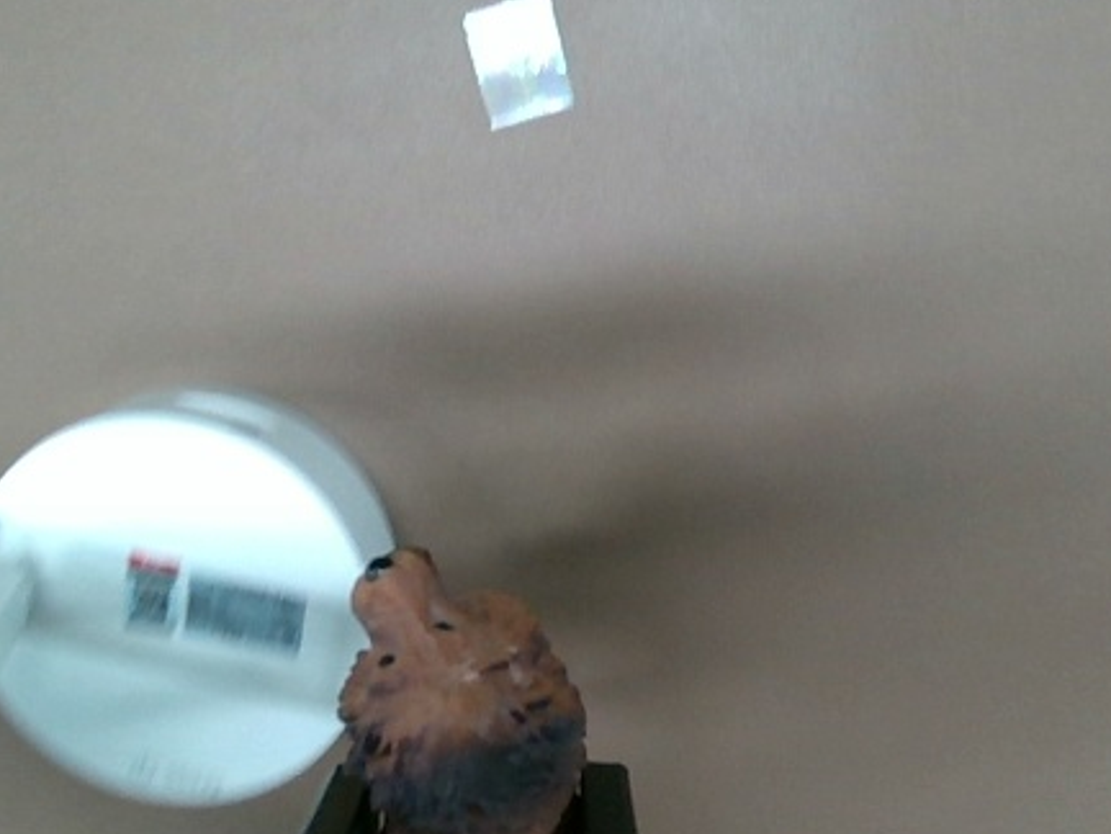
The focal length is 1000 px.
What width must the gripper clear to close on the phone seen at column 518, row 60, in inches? Roughly 1.0 inches
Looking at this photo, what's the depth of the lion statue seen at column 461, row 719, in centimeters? Roughly 14.6 centimeters
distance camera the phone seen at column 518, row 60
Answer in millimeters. Roughly 268 millimeters
